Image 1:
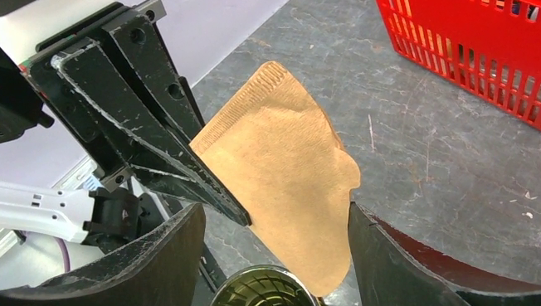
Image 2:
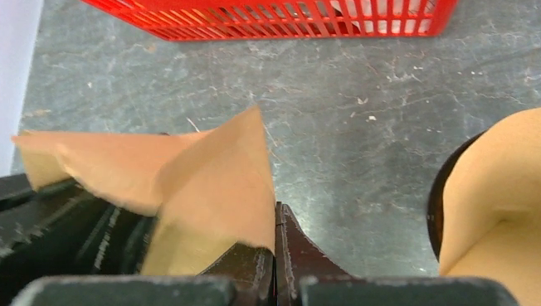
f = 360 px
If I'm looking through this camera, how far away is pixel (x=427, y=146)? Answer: Its depth is about 39.5 centimetres.
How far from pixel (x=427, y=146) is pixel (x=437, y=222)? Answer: The distance is about 22.4 centimetres.
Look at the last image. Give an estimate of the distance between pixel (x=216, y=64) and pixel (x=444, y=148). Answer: I'd say 31.6 centimetres.
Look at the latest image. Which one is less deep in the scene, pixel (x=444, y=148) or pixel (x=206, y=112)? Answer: Pixel (x=444, y=148).
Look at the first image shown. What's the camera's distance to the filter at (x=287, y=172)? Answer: About 17.8 centimetres.
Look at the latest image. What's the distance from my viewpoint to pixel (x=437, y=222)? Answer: 19.2 centimetres, roughly.
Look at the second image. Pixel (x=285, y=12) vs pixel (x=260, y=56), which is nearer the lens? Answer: Should be pixel (x=285, y=12).
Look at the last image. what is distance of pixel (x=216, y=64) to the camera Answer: 51.0 centimetres, roughly.
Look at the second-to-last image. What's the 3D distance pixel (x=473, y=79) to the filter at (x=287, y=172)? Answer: Straight line: 41.3 centimetres.
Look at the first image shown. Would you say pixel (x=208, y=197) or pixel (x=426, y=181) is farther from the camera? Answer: Pixel (x=426, y=181), it's more distant.
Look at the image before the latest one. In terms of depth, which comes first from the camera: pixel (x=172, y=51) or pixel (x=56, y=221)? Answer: Pixel (x=56, y=221).
